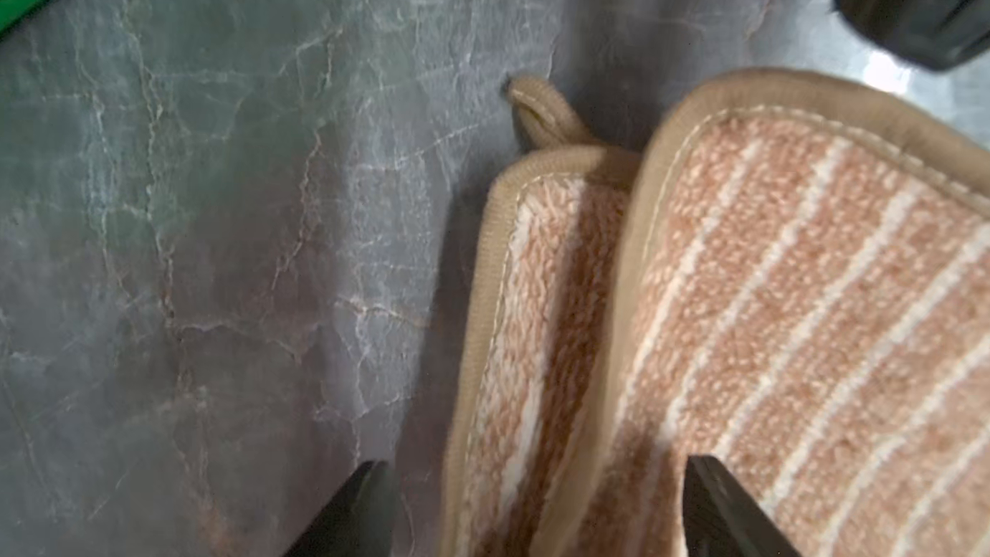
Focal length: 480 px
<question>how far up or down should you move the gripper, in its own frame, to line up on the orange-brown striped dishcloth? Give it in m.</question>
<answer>0.027 meters up.</answer>
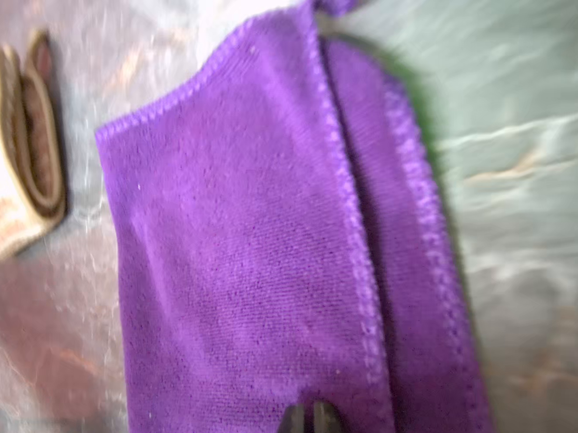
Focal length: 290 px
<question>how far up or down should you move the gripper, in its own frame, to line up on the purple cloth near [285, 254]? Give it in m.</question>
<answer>0.044 meters up.</answer>
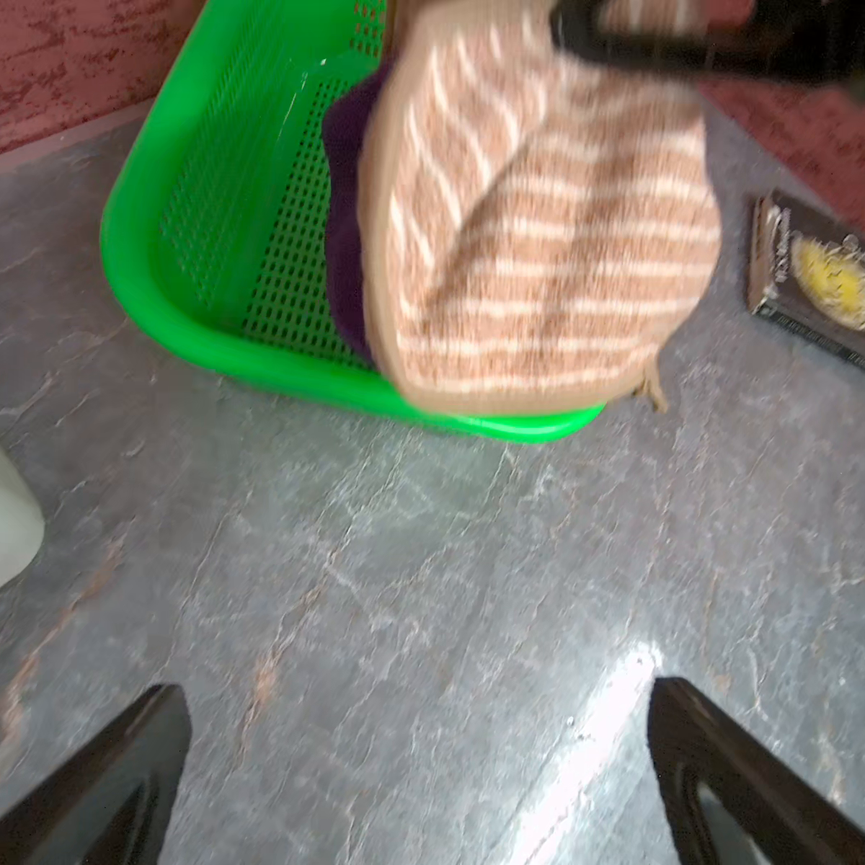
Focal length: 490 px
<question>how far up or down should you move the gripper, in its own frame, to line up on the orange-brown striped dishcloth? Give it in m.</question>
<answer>0.076 meters up.</answer>
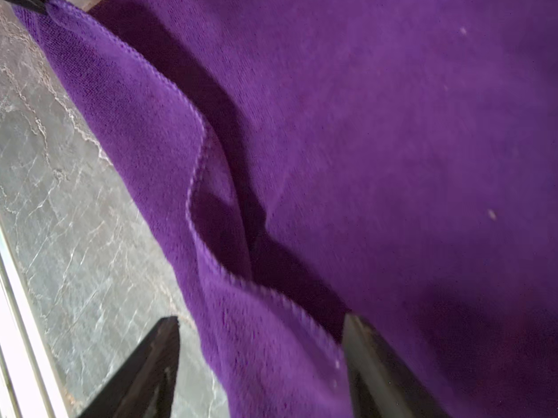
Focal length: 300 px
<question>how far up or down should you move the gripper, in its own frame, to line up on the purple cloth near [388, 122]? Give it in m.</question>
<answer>0.047 meters up.</answer>
